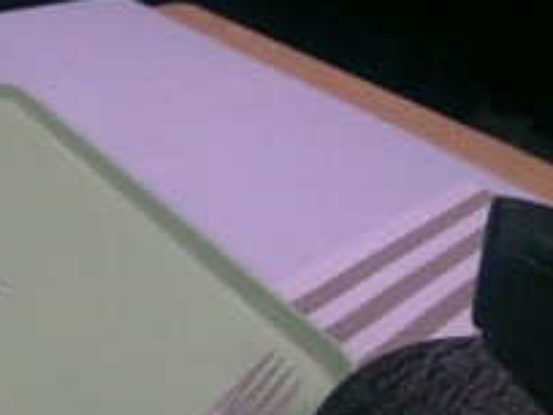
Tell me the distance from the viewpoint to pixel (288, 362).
Approx. 10.9 in
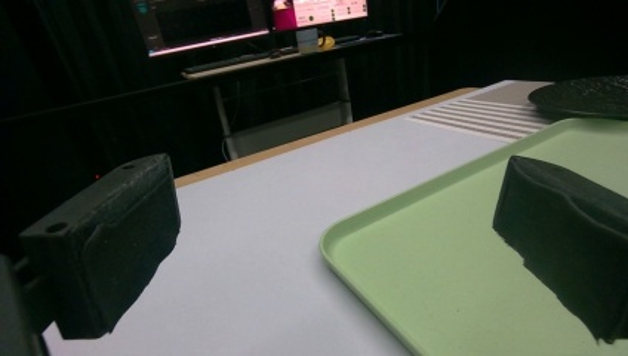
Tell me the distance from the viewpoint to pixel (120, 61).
Approx. 70.8 in
